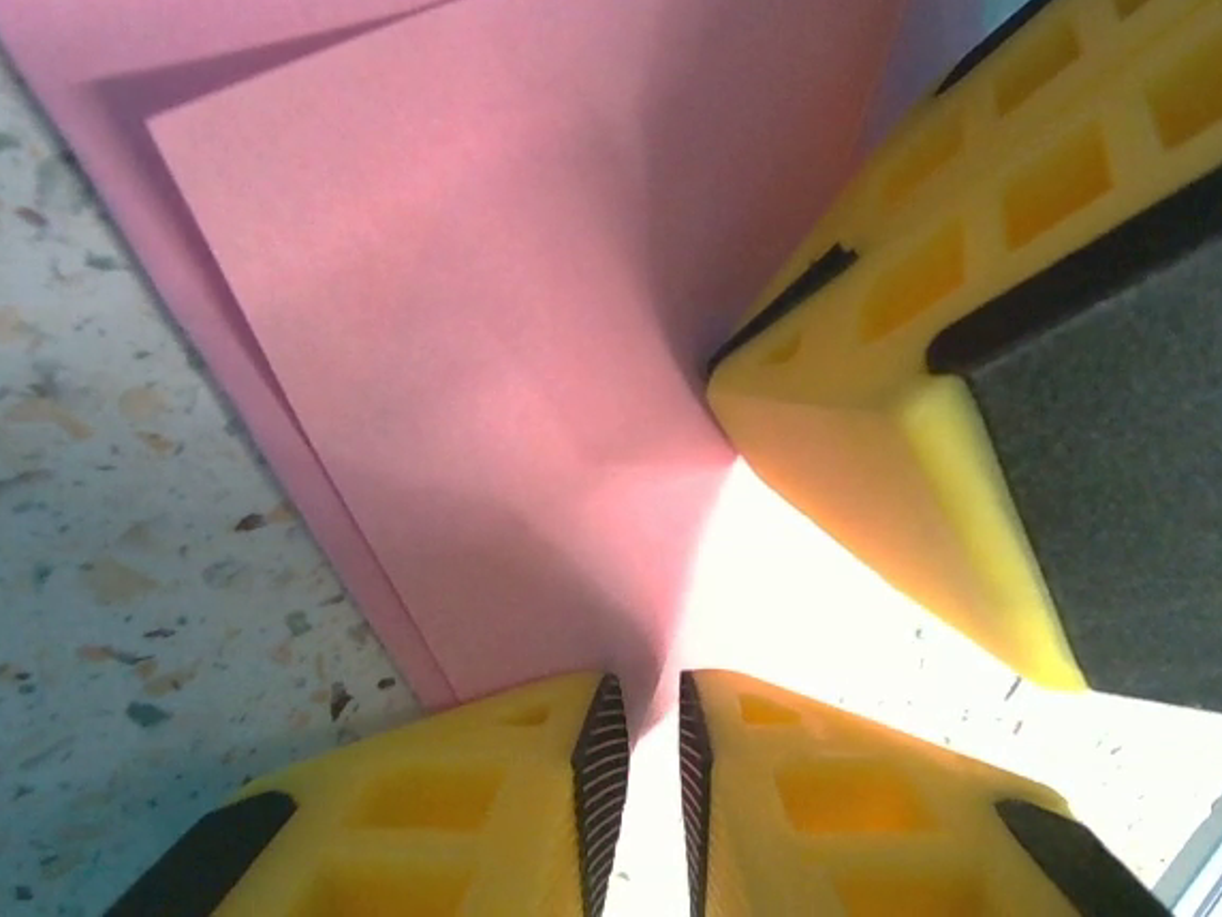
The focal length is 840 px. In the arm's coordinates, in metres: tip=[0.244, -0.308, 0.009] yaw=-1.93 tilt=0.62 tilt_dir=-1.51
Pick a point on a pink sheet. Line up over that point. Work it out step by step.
Pink sheet: pixel (513, 199)
Spot straight below the gripper: (633, 701)
Offset right in the picture: about -0.013 m
Offset up in the picture: about 0.056 m
Picture right, in the arm's axes = (cos(yaw), sin(yaw)) = (cos(-1.93), sin(-1.93)) = (-0.352, -0.936)
Picture up, in the arm's axes = (-sin(yaw), cos(yaw)) = (0.936, -0.352)
Move = offset right * picture right + offset up * picture up = -0.013 * (-0.352, -0.936) + 0.056 * (0.936, -0.352) = (0.057, -0.008) m
Goal = tip + move = (0.244, -0.308) + (0.057, -0.008) = (0.301, -0.316) m
Distance to move = sqrt(0.057^2 + (-0.008)^2) = 0.058 m
Lined up before the move (within 0.02 m)? 0.058 >= 0.02, so no
